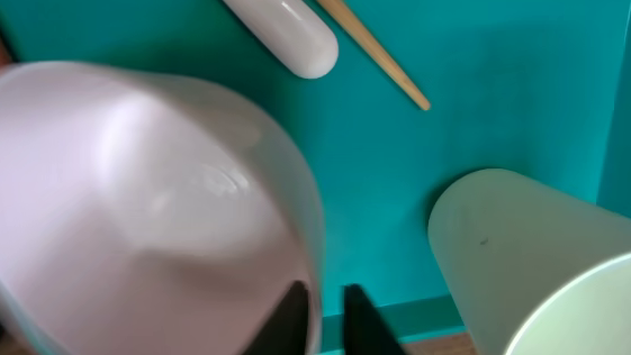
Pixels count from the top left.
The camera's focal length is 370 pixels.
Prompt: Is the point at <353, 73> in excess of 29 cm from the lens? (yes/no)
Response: No

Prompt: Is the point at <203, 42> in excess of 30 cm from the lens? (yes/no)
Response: No

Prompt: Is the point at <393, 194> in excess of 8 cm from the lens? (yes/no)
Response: Yes

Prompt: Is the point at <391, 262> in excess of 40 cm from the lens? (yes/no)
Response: No

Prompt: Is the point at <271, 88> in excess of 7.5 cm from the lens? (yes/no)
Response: Yes

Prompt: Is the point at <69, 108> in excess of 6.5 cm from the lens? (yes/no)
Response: Yes

